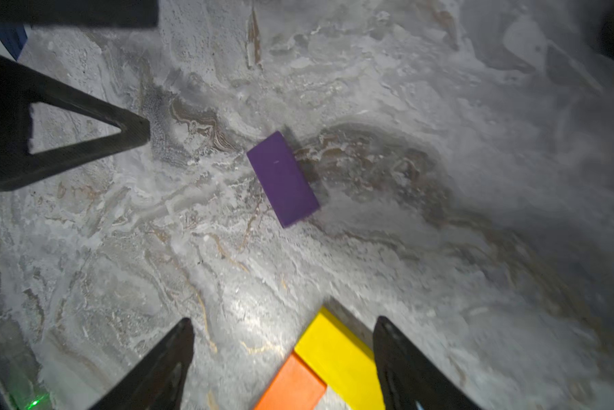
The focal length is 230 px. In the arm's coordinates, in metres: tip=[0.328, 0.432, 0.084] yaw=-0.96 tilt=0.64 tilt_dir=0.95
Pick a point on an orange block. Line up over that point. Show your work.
Orange block: at (296, 389)
Spot straight below the gripper: (311, 292)
Offset right in the picture: about -0.010 m
Offset up in the picture: about -0.056 m
Picture right, in the arm's axes = (cos(yaw), sin(yaw)) = (cos(-0.96), sin(-0.96)) = (0.574, -0.819)
Picture up, in the arm's axes = (-sin(yaw), cos(yaw)) = (0.819, 0.574)
Move = offset right * picture right + offset up * picture up = -0.010 * (0.574, -0.819) + (-0.056) * (0.819, 0.574) = (-0.052, -0.024) m
Target = tip + move = (0.328, 0.432) + (-0.052, -0.024) = (0.276, 0.408) m
Length of the move = sqrt((-0.052)^2 + (-0.024)^2) = 0.057 m
Already lined up (within 0.02 m)? 0.057 >= 0.02, so no
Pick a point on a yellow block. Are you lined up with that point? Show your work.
Yellow block: at (330, 349)
Spot straight below the gripper: (311, 292)
Offset right in the picture: about 0.014 m
Offset up in the picture: about -0.028 m
Picture right, in the arm's axes = (cos(yaw), sin(yaw)) = (cos(-0.96), sin(-0.96)) = (0.574, -0.819)
Picture up, in the arm's axes = (-sin(yaw), cos(yaw)) = (0.819, 0.574)
Move = offset right * picture right + offset up * picture up = 0.014 * (0.574, -0.819) + (-0.028) * (0.819, 0.574) = (-0.015, -0.028) m
Target = tip + move = (0.328, 0.432) + (-0.015, -0.028) = (0.313, 0.404) m
Length of the move = sqrt((-0.015)^2 + (-0.028)^2) = 0.032 m
Lined up (within 0.02 m)? 0.032 >= 0.02, so no
